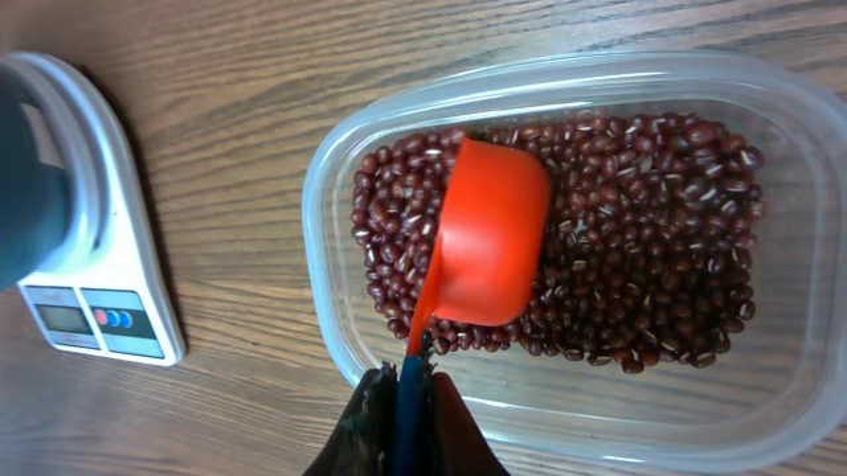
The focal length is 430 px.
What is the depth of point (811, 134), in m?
0.151
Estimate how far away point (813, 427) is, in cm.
10.9
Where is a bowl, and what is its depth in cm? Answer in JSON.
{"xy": [728, 417], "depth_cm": 18.3}
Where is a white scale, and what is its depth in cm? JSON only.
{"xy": [95, 292], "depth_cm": 30.6}
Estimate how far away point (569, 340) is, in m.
0.169
